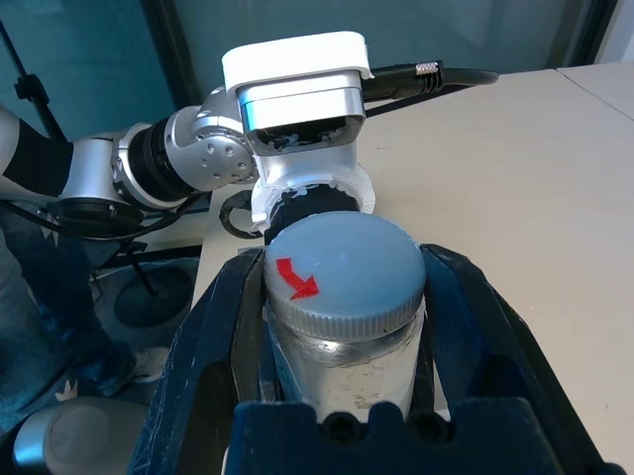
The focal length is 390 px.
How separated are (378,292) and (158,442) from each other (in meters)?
0.06

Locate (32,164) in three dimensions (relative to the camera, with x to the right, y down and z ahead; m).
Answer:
(-0.215, -0.056, 0.298)

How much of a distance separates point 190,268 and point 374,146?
107.1 cm

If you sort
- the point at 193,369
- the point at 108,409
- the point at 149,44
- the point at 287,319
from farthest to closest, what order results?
1. the point at 149,44
2. the point at 108,409
3. the point at 287,319
4. the point at 193,369

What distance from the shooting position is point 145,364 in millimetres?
1066

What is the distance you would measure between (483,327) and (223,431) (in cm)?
6.0

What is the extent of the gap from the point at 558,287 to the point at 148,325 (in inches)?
47.23

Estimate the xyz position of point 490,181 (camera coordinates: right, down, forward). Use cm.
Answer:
(20.8, -6.5, 45.2)

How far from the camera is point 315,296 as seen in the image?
0.11m

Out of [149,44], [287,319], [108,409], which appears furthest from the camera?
[149,44]

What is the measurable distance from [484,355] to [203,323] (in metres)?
0.06

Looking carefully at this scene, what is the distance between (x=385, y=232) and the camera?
0.12 metres

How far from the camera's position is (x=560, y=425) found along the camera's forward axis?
6.6 cm

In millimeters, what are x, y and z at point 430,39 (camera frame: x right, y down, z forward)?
(348, -579, 1133)

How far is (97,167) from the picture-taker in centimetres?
31.4

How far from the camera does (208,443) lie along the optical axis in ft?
0.24

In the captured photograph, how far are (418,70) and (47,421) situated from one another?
1.523 ft

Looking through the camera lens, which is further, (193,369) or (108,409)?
(108,409)

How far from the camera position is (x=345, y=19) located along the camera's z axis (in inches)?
42.21

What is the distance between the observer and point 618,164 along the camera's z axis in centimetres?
44.9

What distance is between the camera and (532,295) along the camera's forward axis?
32.2 centimetres

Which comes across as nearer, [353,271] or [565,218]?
[353,271]
